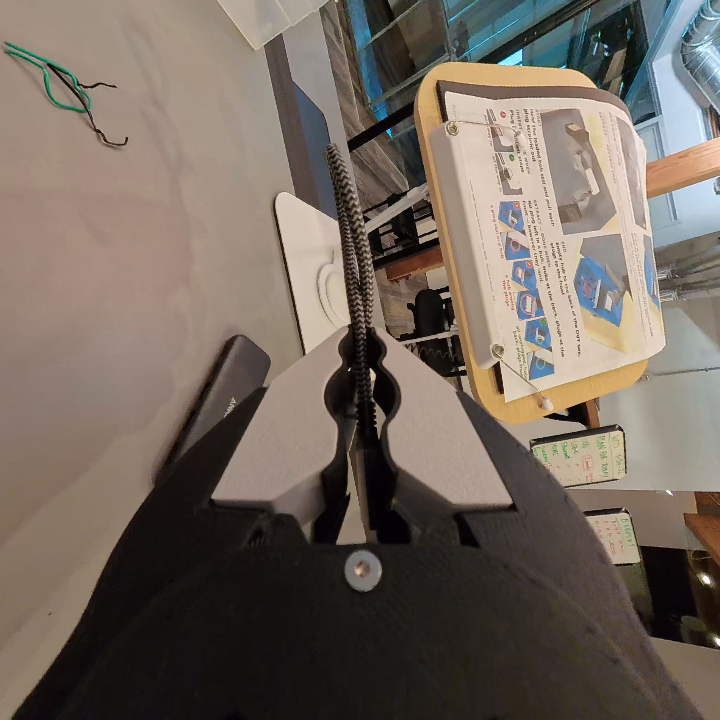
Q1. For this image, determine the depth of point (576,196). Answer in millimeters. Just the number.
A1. 313

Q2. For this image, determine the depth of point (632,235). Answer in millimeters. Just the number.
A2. 338

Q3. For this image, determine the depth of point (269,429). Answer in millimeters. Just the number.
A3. 81

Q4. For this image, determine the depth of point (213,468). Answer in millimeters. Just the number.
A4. 70

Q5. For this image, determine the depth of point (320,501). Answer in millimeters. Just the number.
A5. 70

